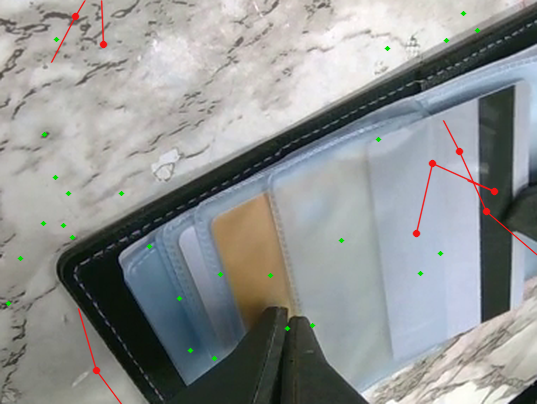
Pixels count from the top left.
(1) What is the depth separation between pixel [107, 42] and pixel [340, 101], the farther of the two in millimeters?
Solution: approximately 32mm
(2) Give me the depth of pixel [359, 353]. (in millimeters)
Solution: approximately 176mm
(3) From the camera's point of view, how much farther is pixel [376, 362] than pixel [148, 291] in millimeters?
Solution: approximately 50mm
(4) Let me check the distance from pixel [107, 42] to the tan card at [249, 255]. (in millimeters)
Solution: approximately 58mm
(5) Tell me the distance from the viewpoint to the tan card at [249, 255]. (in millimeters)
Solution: approximately 139mm
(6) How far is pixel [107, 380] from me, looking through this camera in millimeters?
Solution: approximately 144mm
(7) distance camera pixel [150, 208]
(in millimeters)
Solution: approximately 129mm
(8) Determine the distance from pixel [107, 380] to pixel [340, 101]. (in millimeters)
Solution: approximately 94mm
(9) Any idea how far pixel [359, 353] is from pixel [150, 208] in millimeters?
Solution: approximately 88mm
